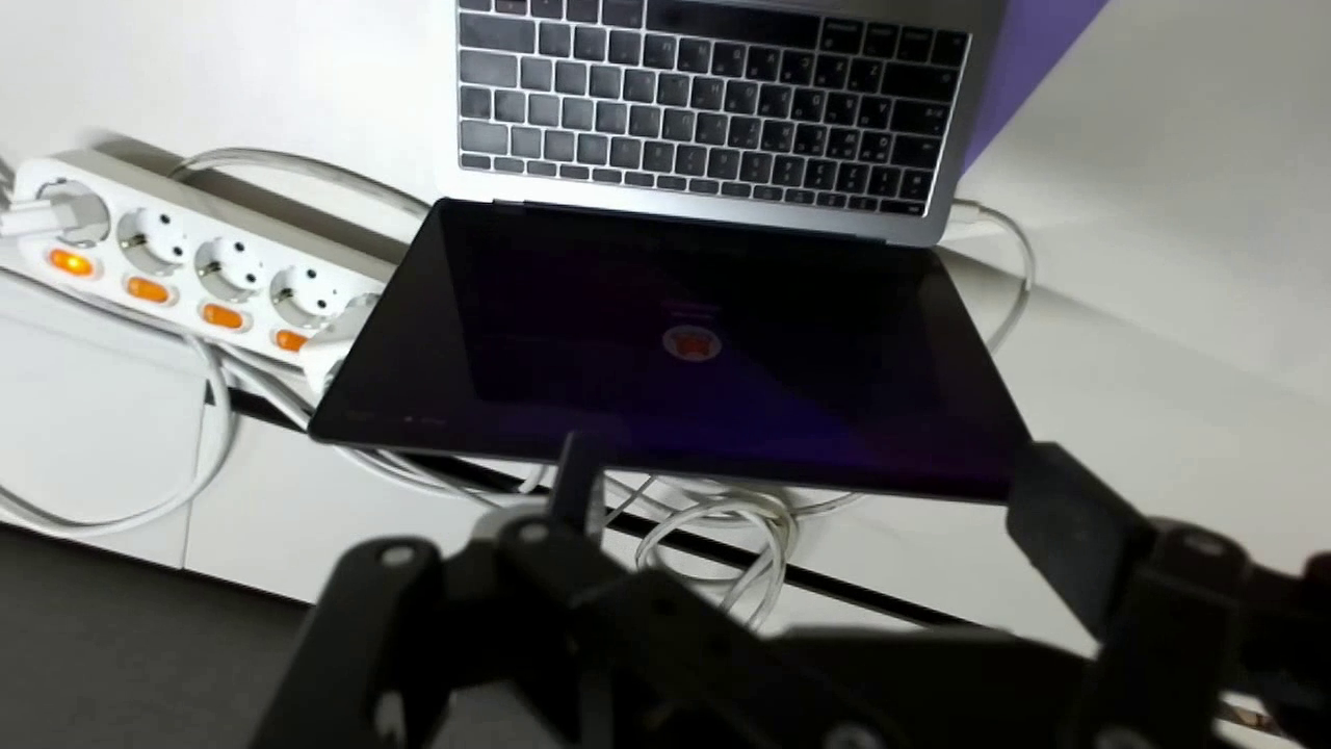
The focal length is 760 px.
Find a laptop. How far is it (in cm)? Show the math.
Location: (764, 112)
Endpoints: (446, 123), (972, 123)
Apparent size = 972 - 446 = 526 px
True size ~ 29.8 cm
Distance = focal length * true size / apparent size = 760 * 29.8 / 526 = 43.1 cm
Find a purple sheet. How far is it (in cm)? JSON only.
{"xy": [1033, 55], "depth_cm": 42.7}
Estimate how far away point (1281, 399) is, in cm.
52.7
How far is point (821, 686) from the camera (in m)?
0.076
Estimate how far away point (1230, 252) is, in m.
0.479
